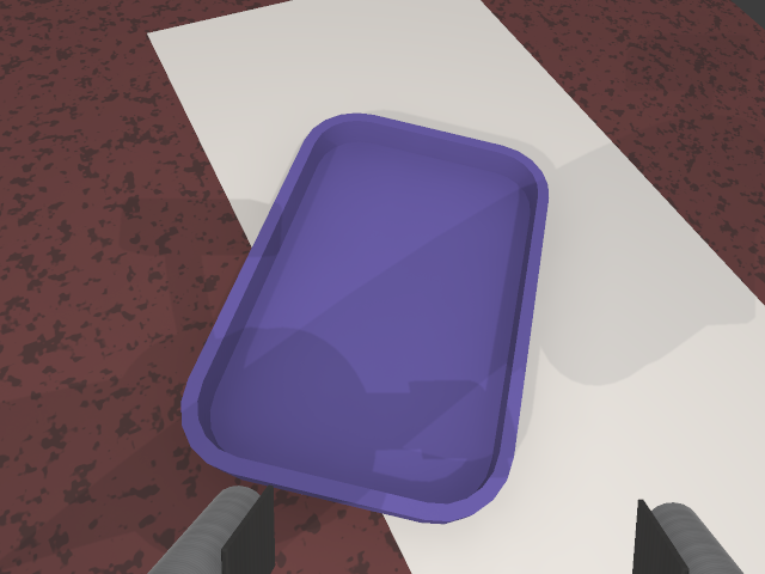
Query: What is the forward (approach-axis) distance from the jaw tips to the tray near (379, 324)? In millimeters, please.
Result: Estimated 110 mm.
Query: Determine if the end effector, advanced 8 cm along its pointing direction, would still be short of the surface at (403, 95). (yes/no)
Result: Yes
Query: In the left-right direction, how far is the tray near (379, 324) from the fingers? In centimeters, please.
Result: My estimate is 3.5 cm left.
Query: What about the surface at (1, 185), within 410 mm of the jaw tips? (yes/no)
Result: Yes
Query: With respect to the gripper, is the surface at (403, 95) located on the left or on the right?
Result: That's left.
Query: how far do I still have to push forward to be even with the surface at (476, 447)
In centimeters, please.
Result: Something like 8.4 cm.
